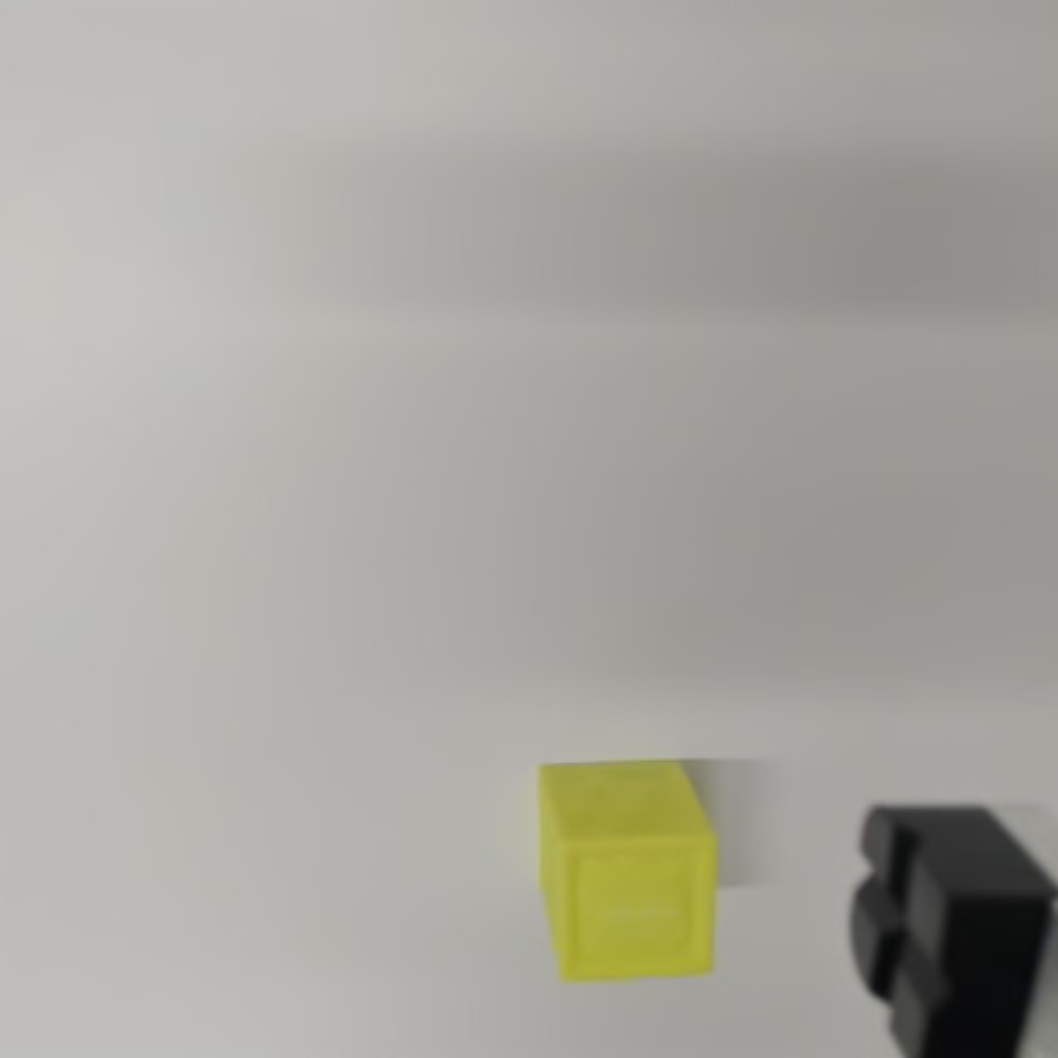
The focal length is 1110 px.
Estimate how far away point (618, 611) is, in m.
0.41
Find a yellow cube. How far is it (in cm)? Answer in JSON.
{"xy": [629, 867], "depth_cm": 38.2}
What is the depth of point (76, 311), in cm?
37.7
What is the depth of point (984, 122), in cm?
36.9
